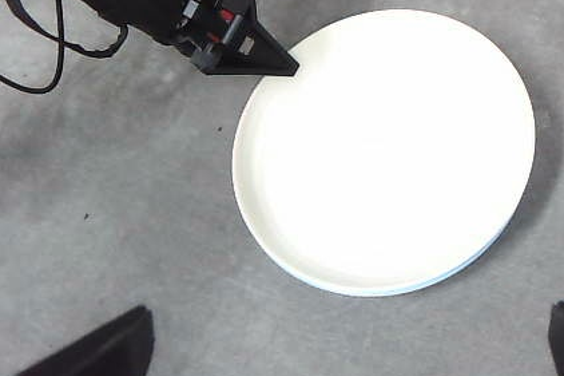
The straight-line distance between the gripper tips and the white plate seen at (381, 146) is thirty-two centimetres.
